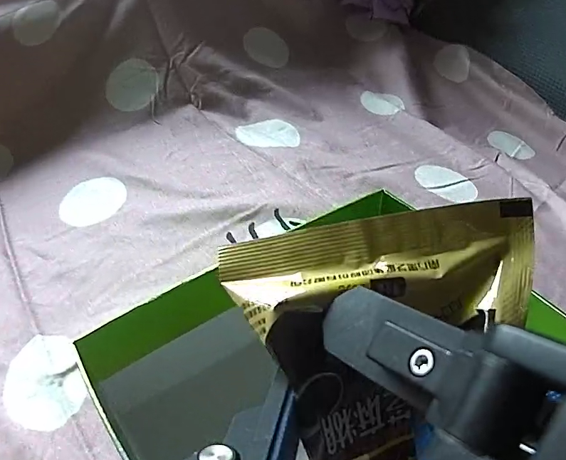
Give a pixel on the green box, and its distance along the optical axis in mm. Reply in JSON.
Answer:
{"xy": [135, 327], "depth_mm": 196}

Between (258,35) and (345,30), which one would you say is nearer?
(258,35)

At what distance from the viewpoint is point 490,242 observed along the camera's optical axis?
10.7 cm

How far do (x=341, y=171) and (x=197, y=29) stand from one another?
0.932 feet

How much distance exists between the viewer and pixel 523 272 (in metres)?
0.10

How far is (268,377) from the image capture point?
237 mm

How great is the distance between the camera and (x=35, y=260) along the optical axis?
316mm

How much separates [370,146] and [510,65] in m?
0.31

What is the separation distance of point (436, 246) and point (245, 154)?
0.34m

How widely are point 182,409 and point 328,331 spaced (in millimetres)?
159

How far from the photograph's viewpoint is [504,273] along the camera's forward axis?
105 millimetres

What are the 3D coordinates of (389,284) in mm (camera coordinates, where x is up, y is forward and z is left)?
(-14, 107, -27)

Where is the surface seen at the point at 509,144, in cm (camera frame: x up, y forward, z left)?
(12.0, 52.1, -29.8)

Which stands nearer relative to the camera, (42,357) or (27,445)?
(27,445)

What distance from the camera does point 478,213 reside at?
0.11m

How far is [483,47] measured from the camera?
604 millimetres

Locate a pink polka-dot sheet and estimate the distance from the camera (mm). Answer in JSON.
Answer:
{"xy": [149, 141], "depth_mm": 446}

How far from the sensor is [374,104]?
552 millimetres

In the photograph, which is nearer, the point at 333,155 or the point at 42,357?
the point at 42,357
